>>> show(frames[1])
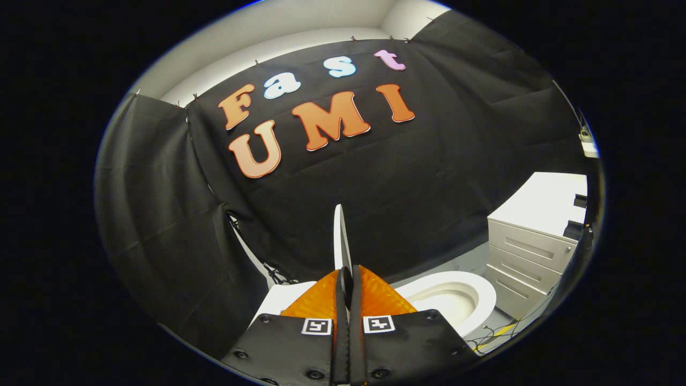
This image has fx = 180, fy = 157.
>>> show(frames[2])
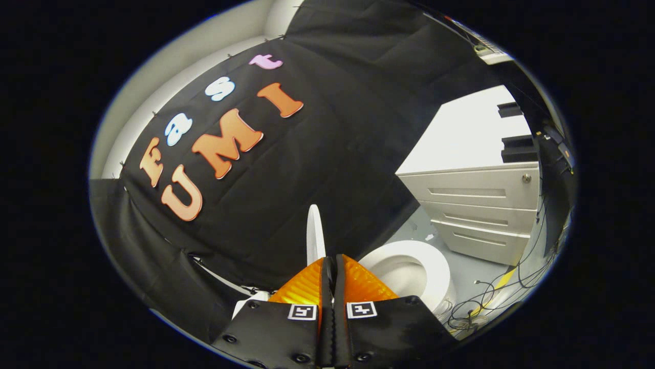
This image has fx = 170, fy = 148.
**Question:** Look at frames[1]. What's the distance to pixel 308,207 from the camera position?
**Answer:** It's about 1064 mm away.

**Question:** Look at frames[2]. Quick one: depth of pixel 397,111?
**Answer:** The depth is 1120 mm.

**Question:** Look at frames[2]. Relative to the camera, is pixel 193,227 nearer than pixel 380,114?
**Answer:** Yes

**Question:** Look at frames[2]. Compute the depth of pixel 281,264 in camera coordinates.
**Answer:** 1073 mm.

